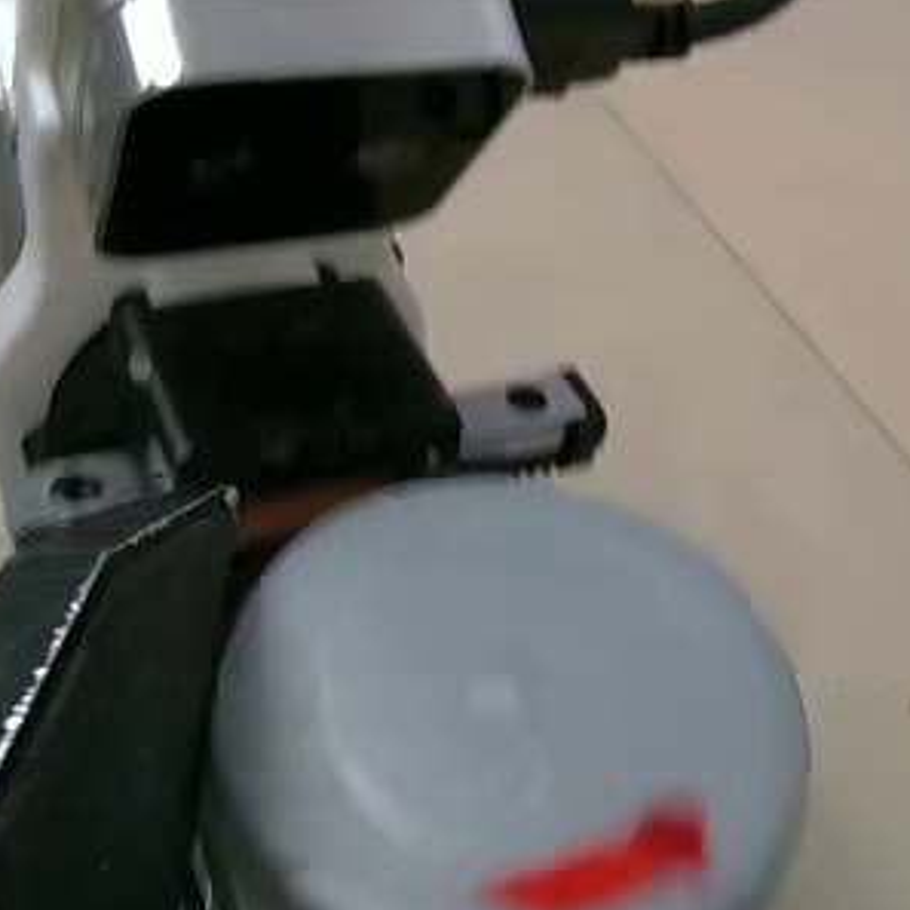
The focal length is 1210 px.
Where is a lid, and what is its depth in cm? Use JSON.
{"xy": [513, 752], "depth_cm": 8.8}
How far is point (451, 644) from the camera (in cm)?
9.4
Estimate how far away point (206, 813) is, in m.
0.091
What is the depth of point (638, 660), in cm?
9.6
